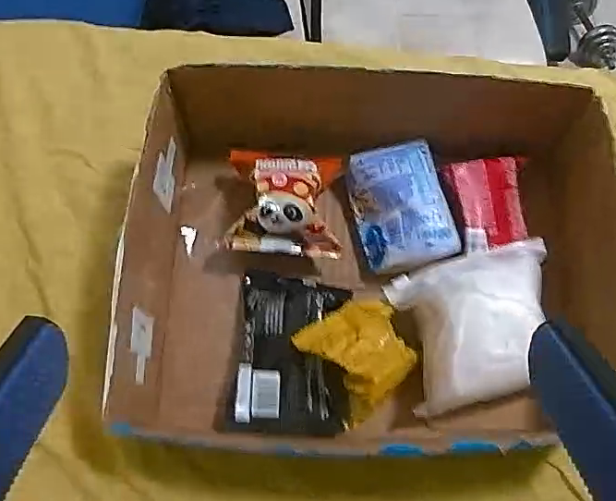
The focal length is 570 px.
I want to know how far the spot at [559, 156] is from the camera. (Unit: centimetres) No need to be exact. 45 cm
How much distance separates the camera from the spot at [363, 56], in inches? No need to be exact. 20 in
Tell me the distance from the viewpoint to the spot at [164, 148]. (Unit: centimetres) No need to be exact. 41 cm
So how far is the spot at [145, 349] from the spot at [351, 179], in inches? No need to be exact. 8 in
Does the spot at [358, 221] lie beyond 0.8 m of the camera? no
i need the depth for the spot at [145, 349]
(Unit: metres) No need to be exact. 0.38 m
